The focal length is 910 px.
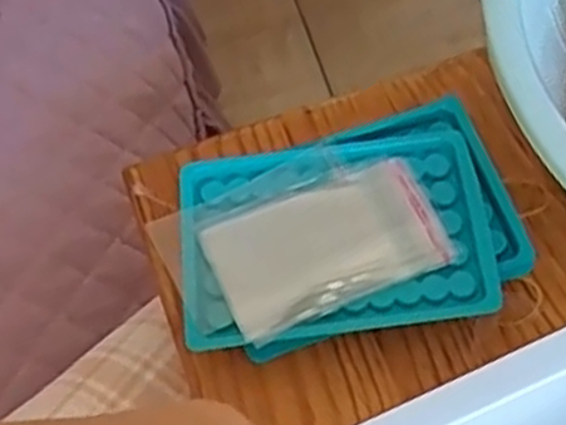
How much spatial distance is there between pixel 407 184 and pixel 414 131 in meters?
0.034

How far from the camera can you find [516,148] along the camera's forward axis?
439 millimetres

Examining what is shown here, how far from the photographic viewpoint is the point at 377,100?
0.469 m

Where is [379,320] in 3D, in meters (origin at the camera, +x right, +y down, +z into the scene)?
(0.040, 0.045, 0.376)

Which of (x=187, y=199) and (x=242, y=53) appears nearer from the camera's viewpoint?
(x=187, y=199)

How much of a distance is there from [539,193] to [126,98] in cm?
30.1

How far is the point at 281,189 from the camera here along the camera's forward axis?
416 millimetres

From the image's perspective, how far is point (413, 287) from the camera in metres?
0.381

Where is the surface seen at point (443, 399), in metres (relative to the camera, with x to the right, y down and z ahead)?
(0.049, 0.057, 0.274)

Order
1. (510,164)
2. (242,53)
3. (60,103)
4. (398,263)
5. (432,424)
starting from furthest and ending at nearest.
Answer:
(242,53) > (60,103) > (510,164) > (398,263) > (432,424)

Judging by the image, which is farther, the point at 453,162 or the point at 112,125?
the point at 112,125

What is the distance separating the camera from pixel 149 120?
61.6 cm

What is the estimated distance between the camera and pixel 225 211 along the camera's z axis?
0.414 metres

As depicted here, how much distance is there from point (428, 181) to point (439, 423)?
0.535 ft

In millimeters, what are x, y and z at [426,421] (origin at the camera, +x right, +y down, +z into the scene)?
(43, 64, 271)

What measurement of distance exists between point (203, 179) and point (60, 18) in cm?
25.9

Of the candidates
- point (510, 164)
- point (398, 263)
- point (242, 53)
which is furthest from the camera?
point (242, 53)

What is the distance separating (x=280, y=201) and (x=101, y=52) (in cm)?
26.6

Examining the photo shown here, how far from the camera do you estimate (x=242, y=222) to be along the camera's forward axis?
0.411 meters

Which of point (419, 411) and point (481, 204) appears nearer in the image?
point (419, 411)

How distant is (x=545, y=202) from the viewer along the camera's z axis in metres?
0.425

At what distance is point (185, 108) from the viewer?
0.646 m

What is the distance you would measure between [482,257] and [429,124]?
75 millimetres
